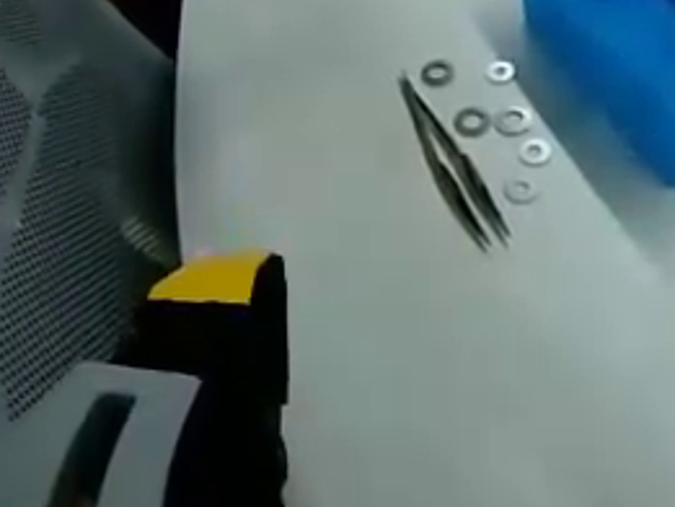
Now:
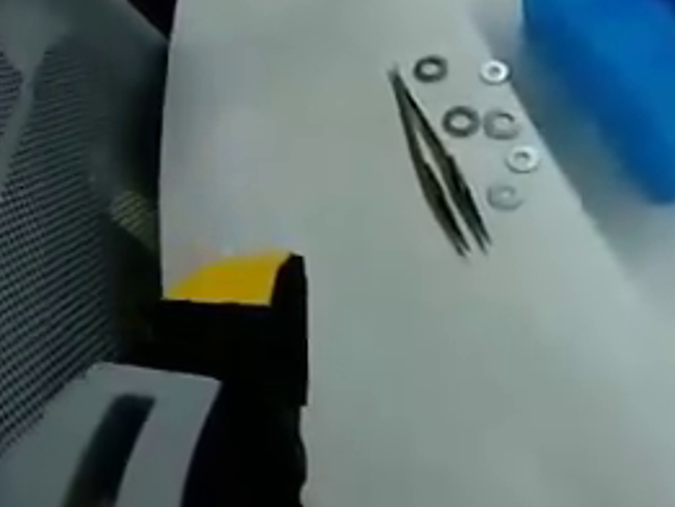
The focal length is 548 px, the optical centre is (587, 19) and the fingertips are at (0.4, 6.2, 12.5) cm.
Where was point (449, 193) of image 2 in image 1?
[466, 190]
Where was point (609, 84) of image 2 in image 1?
[613, 75]
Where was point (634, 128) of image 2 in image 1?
[642, 116]
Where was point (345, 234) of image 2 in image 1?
[358, 240]
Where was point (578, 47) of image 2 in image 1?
[580, 42]
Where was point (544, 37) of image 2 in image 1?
[547, 34]
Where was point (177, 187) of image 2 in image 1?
[194, 210]
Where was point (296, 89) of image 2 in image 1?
[305, 101]
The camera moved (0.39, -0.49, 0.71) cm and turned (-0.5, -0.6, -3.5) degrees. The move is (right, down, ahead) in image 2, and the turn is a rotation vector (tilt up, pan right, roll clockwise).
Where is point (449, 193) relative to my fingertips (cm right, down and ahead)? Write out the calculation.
Same point in image 1: (466, 190)
Lens distortion: too large to triangulate
Depth ≈ 23.4 cm
Right of the camera ≈ -6.3 cm
Down from the camera ≈ 7.9 cm
From the fingertips = (right, down, depth) − fingertips = (-6.3, 7.9, 23.4) − (0.4, 6.2, 12.5) = (-6.7, 1.7, 10.9) cm
If I closed now, would that point be between the fingertips? no
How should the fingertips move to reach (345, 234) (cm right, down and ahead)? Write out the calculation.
Same point in image 1: (358, 240)
Lens distortion: too large to triangulate
Depth ≈ 21.0 cm
Right of the camera ≈ -10.6 cm
Down from the camera ≈ 9.4 cm
From the fingertips = (right, down, depth) − fingertips = (-10.6, 9.4, 21.0) − (0.4, 6.2, 12.5) = (-11.0, 3.2, 8.5) cm
If I closed now, would that point be between the fingertips? no
